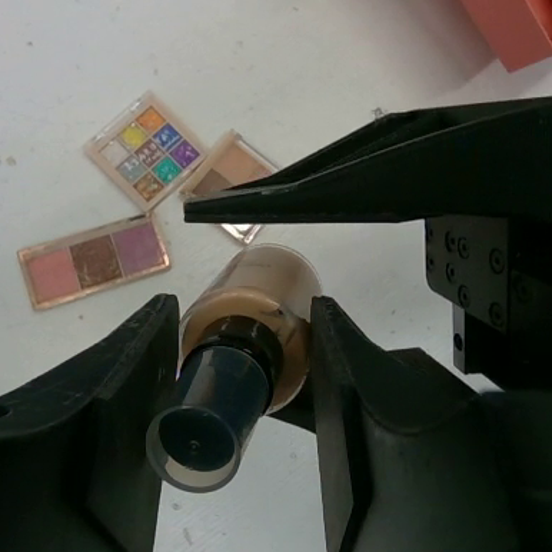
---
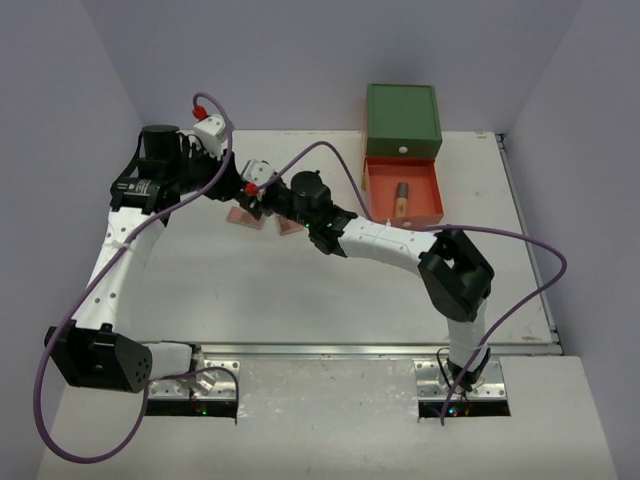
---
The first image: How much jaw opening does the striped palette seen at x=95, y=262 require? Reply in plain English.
Looks like 45 mm.
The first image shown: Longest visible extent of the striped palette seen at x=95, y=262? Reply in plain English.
Around 103 mm long.
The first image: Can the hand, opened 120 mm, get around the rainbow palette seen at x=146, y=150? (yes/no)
Yes
